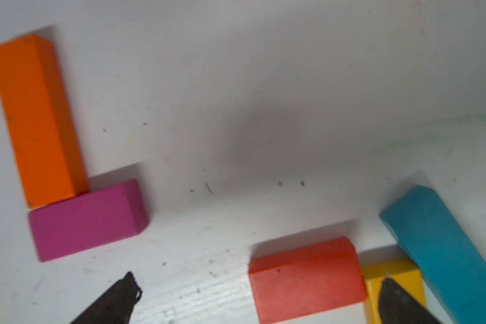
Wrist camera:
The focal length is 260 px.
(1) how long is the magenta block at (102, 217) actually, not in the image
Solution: 6.3 centimeters
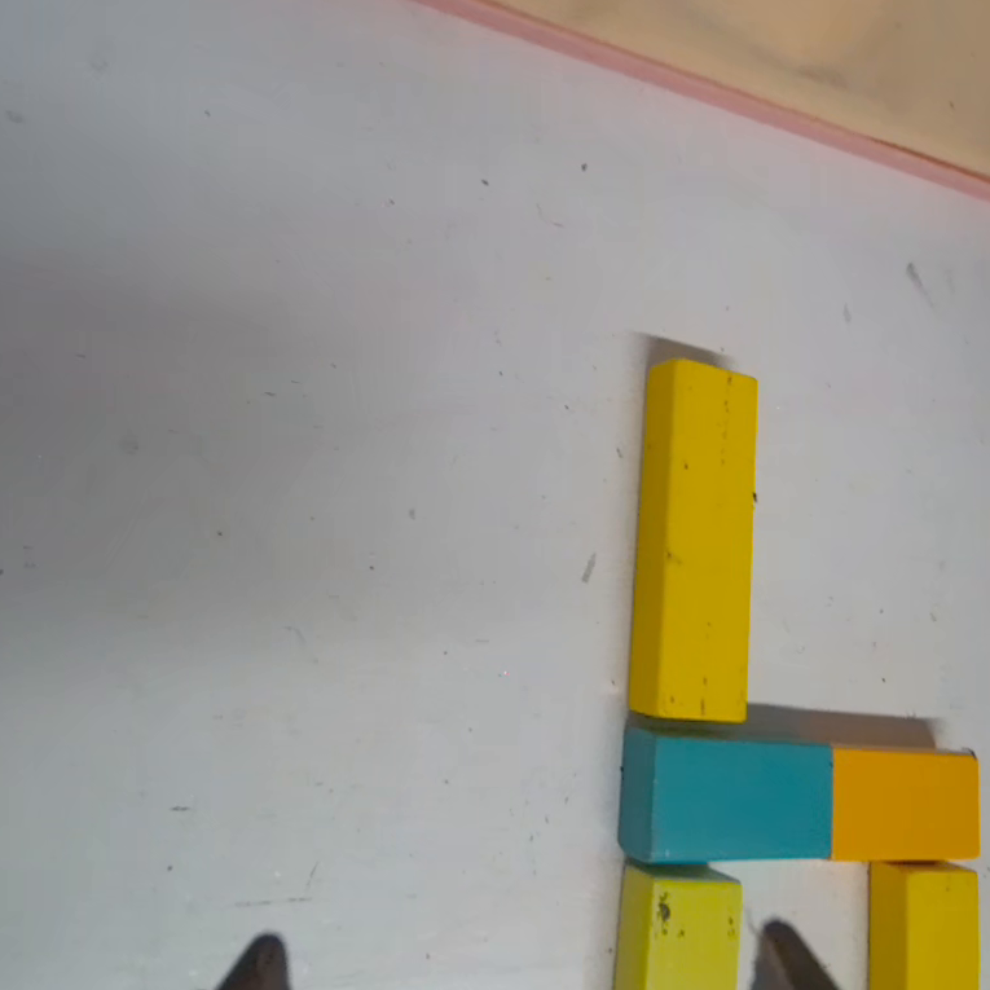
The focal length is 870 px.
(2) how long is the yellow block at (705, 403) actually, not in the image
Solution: 8.9 centimeters
